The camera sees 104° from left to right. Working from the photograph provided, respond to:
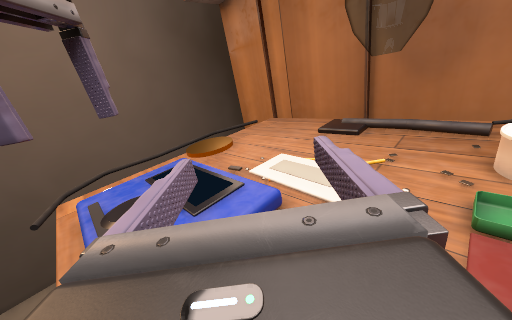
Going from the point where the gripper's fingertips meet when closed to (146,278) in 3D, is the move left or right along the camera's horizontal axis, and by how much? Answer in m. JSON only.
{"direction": "left", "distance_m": 0.028}

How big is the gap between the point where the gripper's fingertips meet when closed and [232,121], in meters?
2.15

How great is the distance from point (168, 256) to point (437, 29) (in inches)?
48.26

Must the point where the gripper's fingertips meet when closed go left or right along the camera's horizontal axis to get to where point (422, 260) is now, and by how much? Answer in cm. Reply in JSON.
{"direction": "right", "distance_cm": 4.1}

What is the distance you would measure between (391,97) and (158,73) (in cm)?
167.6

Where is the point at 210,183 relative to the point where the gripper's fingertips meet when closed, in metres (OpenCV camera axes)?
(-0.127, 0.067, 0.393)

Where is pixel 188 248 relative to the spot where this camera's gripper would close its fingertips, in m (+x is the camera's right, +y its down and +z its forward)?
(-0.019, 0.028, -0.120)

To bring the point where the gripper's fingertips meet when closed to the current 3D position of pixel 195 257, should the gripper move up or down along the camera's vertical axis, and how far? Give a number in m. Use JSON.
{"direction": "down", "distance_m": 0.029}

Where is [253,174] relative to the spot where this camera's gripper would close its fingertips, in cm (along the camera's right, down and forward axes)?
(-0.6, 5.2, 54.1)

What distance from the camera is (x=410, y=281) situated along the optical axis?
43 millimetres

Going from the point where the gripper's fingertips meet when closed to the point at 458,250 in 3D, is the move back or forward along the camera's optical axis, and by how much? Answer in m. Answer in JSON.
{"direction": "forward", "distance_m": 0.150}

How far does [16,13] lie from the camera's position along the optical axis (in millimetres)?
192

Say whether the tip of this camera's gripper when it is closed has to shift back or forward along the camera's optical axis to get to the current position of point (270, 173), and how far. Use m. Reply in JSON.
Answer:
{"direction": "forward", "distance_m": 0.502}

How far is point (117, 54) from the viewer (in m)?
1.47

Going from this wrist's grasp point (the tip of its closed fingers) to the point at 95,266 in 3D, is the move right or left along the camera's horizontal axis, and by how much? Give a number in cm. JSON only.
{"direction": "left", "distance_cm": 4.9}

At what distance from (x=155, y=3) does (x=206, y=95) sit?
77.9cm

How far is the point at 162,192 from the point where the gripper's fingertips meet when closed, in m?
0.08

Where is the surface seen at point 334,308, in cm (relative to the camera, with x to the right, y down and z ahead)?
(1.6, 3.0, 4.1)

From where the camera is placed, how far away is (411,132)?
815 mm

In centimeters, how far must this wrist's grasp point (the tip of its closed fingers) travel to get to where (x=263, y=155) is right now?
69.8
